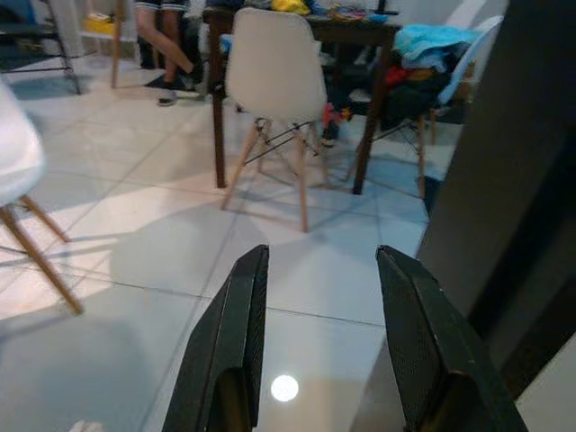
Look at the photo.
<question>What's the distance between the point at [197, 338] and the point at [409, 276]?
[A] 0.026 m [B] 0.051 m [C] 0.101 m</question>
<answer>B</answer>
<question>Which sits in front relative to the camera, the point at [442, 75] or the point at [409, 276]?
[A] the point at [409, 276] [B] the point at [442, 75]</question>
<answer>A</answer>
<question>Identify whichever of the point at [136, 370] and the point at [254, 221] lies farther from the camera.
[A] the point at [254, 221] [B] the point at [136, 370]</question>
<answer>A</answer>
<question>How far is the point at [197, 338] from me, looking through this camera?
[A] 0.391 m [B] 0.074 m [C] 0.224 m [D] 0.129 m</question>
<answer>B</answer>
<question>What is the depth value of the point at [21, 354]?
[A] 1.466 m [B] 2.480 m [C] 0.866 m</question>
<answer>C</answer>
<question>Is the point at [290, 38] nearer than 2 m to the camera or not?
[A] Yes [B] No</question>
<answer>A</answer>
